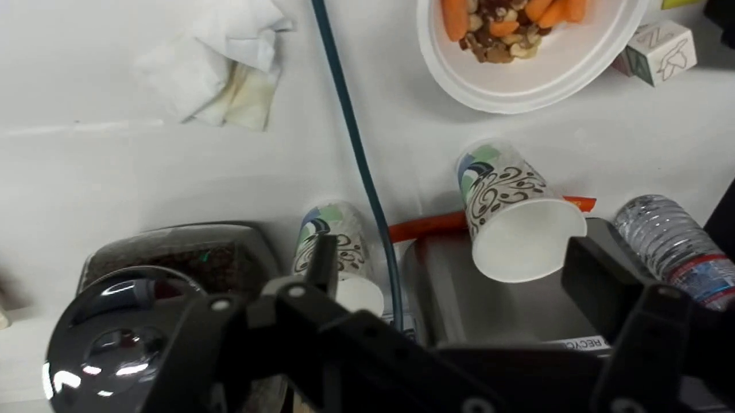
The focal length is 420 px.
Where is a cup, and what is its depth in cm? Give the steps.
Position in the image: (524, 221)
Opposite edges: (472, 253), (542, 178)
Size in pixels = sqrt((542 - 472)^2 + (253 - 178)^2) = 103 px
True size: about 8.3 cm
Distance from the camera = focal length * true size / size in pixels = 420 * 8.3 / 103 = 33.8 cm
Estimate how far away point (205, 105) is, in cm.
34.4
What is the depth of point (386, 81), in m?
0.354
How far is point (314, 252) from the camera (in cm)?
14.0
